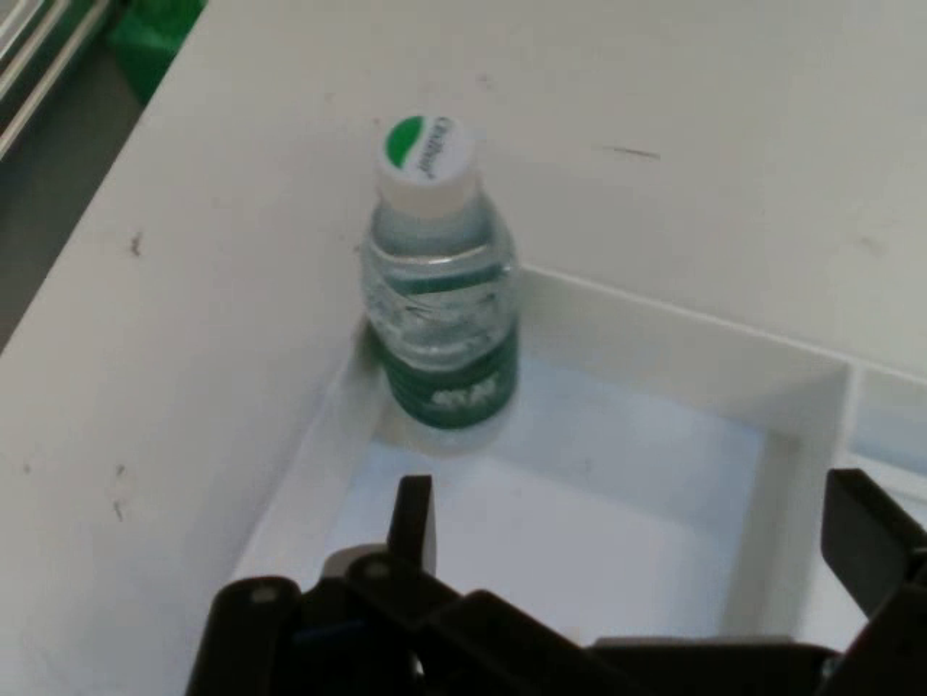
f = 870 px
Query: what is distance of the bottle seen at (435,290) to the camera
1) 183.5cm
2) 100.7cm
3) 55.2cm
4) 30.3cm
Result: 4
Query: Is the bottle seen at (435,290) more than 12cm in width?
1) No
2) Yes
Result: 1
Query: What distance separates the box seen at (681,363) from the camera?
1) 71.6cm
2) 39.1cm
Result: 2
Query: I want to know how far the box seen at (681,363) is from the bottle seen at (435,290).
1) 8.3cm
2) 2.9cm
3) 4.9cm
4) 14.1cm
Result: 4
